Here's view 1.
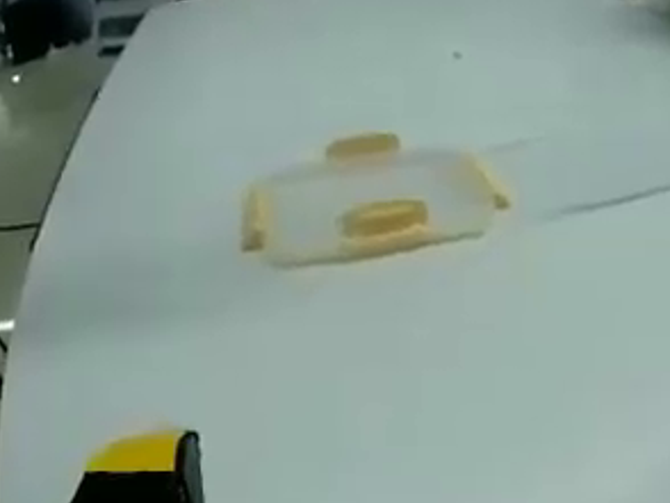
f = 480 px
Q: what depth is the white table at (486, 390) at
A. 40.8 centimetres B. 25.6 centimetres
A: B. 25.6 centimetres
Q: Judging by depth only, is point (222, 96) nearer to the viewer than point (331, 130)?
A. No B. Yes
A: A. No
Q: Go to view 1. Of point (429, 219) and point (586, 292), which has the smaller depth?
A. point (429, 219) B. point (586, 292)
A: B. point (586, 292)
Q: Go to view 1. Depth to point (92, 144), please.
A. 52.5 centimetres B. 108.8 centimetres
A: A. 52.5 centimetres
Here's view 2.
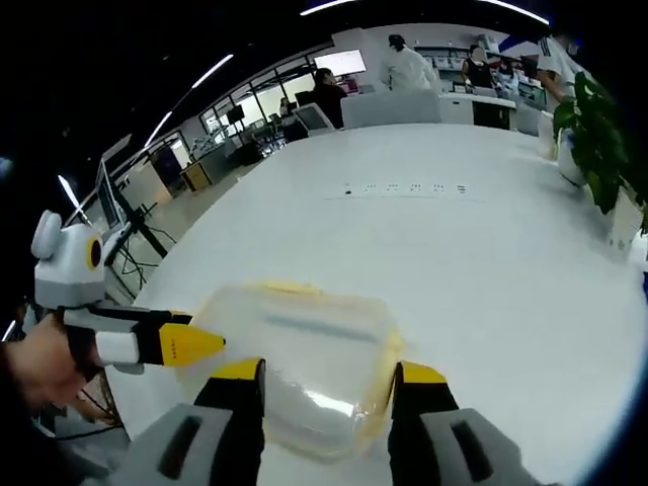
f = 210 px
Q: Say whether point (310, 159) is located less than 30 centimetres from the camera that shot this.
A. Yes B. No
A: B. No
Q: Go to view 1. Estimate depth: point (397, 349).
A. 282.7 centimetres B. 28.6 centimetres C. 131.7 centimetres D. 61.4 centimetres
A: B. 28.6 centimetres
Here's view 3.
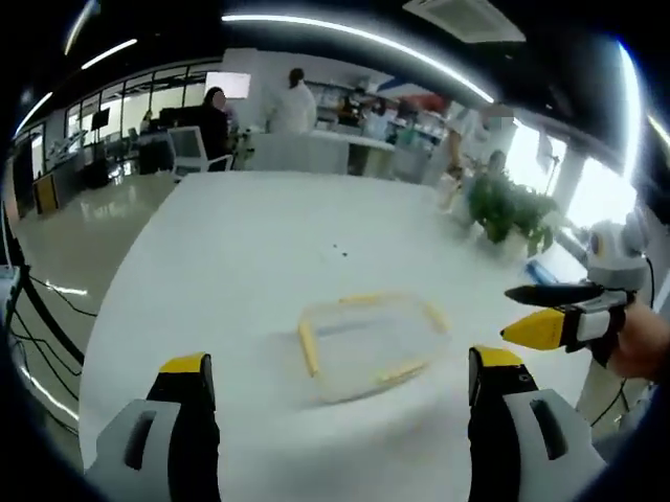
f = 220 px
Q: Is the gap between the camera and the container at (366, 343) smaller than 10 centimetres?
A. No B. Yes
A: A. No
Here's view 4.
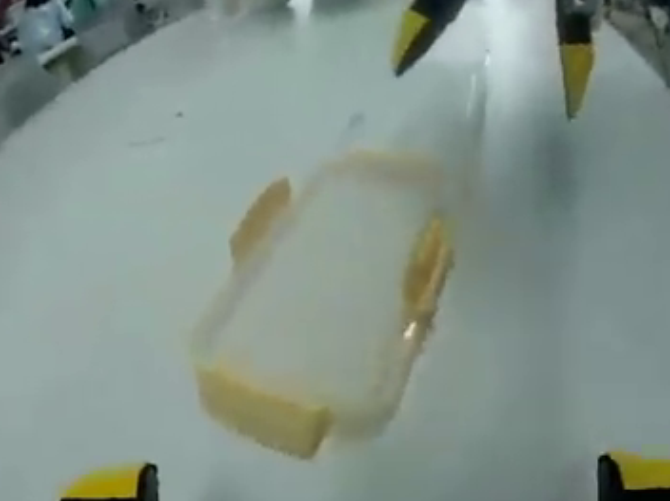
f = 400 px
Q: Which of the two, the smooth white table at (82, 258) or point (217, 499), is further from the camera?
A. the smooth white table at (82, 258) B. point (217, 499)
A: A. the smooth white table at (82, 258)
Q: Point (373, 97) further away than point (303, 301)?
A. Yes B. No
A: A. Yes
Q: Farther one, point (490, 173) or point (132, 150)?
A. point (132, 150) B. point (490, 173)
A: A. point (132, 150)
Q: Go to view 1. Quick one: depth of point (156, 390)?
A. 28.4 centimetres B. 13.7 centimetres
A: A. 28.4 centimetres
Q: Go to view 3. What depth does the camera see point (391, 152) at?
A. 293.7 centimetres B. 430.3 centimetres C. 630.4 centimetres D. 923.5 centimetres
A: A. 293.7 centimetres
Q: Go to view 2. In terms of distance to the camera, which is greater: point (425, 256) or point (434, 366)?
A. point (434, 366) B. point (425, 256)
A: B. point (425, 256)
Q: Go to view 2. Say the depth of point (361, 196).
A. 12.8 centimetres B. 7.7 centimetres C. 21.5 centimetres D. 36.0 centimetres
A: D. 36.0 centimetres
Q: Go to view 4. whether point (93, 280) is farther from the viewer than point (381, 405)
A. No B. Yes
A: B. Yes
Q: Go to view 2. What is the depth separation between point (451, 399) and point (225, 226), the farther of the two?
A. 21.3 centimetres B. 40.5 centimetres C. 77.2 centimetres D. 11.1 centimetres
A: B. 40.5 centimetres
